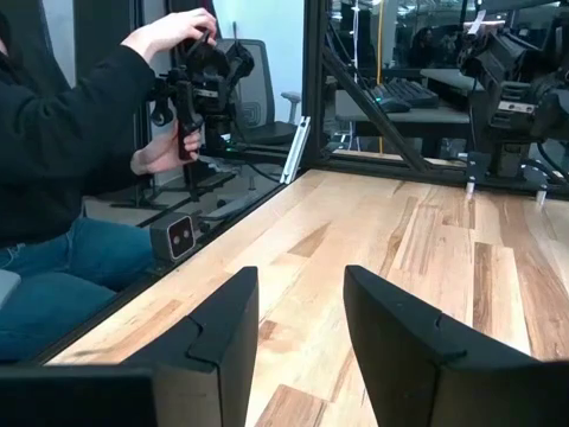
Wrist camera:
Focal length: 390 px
**Question:** Could you figure out which of pixel (251,113) and pixel (430,351) is farther away? Answer in JSON.
**Answer:** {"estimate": "pixel (251,113)"}

**Question:** How far is pixel (242,307) from me, looking through this camera in centimeters? Answer in JSON.
**Answer:** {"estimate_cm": 7.7}

**Question:** How distant is pixel (563,128) from pixel (364,304) in centimeters? Answer in JSON.
**Answer:** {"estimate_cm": 51.1}

**Question:** Pixel (364,304) vs pixel (563,128), which is nearer the lens? Answer in JSON.
**Answer:** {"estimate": "pixel (364,304)"}

**Question:** I'd like the distance from the camera to pixel (262,127). I need it in centimeters. Answer in JSON.
**Answer:** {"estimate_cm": 249.1}

